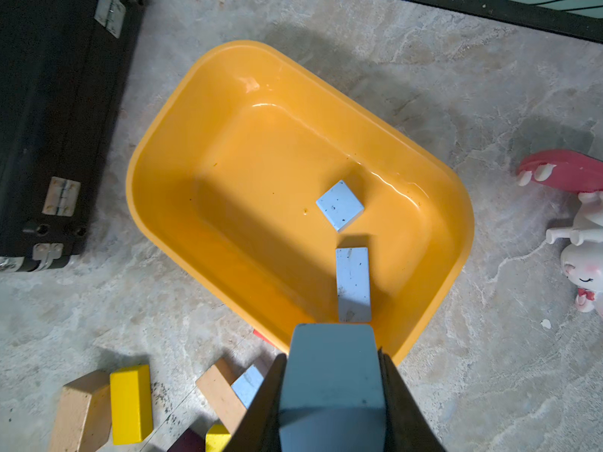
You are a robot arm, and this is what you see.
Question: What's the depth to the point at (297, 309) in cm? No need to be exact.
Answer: Around 23cm

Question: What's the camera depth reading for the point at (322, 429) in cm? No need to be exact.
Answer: Around 7cm

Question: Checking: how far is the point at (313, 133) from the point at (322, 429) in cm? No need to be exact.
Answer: Around 22cm

